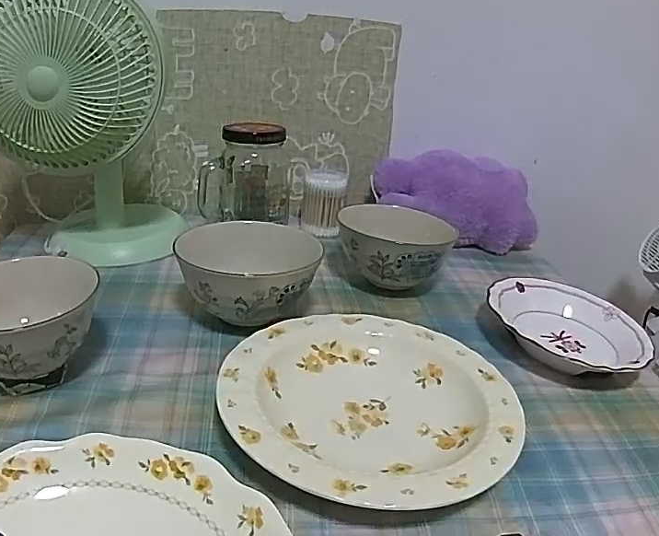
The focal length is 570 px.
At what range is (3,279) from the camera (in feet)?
1.324

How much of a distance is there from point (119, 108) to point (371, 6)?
375 mm

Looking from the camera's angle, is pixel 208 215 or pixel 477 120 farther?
pixel 477 120

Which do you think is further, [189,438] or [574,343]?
[574,343]

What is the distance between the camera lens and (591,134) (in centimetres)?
79.9

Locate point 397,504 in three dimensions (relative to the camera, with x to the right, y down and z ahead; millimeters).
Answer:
(38, 121, 275)

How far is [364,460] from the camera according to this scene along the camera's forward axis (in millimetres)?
337

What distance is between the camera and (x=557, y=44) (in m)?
0.738

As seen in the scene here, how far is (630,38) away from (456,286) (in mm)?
525

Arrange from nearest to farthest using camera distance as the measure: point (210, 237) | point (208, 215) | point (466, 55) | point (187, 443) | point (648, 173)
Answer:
point (187, 443)
point (210, 237)
point (208, 215)
point (466, 55)
point (648, 173)

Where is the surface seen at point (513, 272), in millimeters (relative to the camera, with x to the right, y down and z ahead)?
(230, -1, 686)

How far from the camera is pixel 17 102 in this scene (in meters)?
0.470

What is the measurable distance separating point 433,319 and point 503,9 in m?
0.470

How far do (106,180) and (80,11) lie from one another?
0.729 feet

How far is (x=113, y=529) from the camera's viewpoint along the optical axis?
258mm

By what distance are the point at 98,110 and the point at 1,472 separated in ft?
1.150

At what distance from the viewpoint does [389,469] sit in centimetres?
33.1

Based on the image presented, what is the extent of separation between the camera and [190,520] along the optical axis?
0.871ft

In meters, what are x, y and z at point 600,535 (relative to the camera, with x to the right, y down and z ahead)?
(0.180, 0.159, 0.303)

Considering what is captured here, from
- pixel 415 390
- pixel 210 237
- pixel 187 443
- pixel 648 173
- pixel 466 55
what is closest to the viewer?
pixel 187 443

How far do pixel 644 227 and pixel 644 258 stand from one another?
0.150 m

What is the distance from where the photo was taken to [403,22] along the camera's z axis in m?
0.705

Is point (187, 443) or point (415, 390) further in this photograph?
point (415, 390)
